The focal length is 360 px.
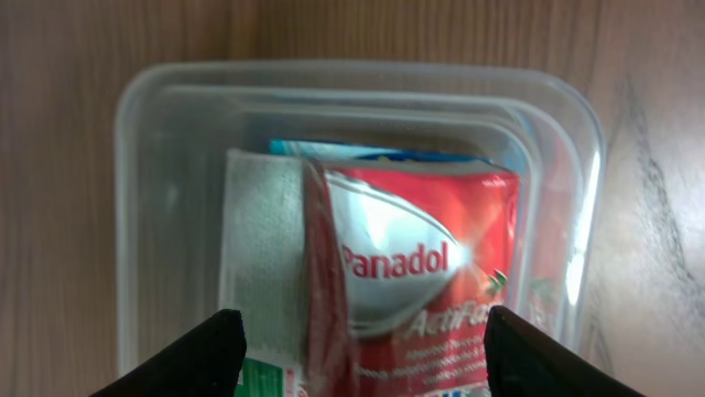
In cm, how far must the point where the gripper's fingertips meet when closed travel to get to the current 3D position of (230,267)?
7.7

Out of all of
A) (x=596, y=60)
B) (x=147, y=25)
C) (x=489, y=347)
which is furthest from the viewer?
(x=147, y=25)

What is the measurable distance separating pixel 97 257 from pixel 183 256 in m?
0.073

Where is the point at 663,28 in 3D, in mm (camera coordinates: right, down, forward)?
(132, -73, 152)

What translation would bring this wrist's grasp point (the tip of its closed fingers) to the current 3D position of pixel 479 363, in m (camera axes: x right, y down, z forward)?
(0.048, 0.028, 0.038)

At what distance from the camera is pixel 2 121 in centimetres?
25.9

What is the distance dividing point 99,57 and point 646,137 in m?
0.312

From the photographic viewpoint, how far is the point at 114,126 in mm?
234

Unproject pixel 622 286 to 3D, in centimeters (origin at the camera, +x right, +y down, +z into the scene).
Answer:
(12.6, 4.1, 16.7)

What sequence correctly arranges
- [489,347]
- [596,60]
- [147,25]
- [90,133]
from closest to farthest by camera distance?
[489,347], [596,60], [147,25], [90,133]

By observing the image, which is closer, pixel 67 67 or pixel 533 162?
pixel 533 162

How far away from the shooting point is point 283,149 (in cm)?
14.6

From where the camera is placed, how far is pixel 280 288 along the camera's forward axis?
145mm

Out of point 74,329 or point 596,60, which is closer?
point 596,60

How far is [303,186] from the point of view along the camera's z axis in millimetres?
136

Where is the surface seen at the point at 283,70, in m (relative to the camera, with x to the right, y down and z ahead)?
(-0.040, -0.072, 0.199)

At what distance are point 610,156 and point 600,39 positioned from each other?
0.172 ft

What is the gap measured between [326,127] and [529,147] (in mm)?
103

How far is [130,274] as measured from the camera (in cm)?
24.3

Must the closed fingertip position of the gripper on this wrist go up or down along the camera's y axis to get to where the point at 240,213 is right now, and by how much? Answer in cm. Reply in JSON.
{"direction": "up", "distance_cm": 2.8}

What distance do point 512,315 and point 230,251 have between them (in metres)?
0.112

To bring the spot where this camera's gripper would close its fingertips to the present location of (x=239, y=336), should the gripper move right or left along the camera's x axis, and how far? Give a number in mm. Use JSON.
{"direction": "left", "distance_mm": 30}

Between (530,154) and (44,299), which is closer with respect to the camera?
(530,154)

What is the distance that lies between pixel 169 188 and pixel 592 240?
0.787 ft

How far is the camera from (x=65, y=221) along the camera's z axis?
0.253m

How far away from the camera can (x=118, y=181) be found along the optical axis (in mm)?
237

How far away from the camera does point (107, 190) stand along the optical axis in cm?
24.0
